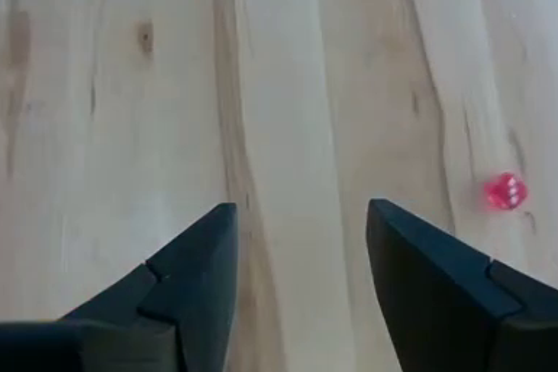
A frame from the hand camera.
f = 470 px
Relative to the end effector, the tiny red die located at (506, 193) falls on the right.
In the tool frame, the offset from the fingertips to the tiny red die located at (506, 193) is 10.4 cm to the right, 4.3 cm down and 10.8 cm forward.
